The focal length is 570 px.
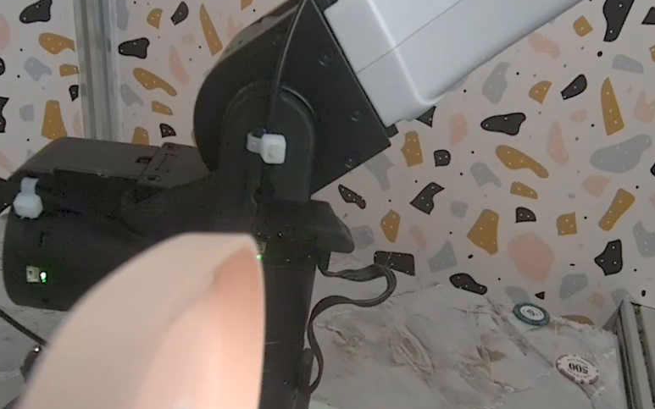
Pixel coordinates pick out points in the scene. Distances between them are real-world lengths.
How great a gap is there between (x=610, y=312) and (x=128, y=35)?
719mm

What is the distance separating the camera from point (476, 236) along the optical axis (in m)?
0.71

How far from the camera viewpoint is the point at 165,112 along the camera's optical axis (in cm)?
82.3

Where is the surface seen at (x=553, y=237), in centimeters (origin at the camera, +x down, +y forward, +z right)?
(4.1, 67.9, 28.2)

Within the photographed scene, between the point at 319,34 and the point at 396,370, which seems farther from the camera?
the point at 396,370

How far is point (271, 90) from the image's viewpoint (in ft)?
0.66

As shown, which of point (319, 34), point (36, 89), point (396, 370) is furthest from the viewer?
point (36, 89)

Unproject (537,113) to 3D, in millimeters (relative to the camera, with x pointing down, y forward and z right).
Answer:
(-96, 646, 246)

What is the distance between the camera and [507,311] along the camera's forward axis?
2.032 ft

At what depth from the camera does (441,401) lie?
0.48 m

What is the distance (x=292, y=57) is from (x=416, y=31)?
45 mm

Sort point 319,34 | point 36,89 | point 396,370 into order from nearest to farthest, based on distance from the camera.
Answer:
point 319,34 → point 396,370 → point 36,89

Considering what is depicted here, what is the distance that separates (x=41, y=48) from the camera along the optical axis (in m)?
0.74

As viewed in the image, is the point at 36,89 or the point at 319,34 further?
the point at 36,89

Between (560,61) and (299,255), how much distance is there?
497 mm

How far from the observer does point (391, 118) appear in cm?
21.3

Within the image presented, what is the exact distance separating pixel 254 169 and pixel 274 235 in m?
0.03

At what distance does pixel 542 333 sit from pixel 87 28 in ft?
2.21

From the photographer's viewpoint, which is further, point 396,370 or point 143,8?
point 143,8

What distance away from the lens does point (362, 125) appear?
21.1 centimetres

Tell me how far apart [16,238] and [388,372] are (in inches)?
13.90

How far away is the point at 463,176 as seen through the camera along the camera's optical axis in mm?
698

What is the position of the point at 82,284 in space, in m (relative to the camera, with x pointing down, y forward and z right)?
(0.032, 0.239, -0.098)
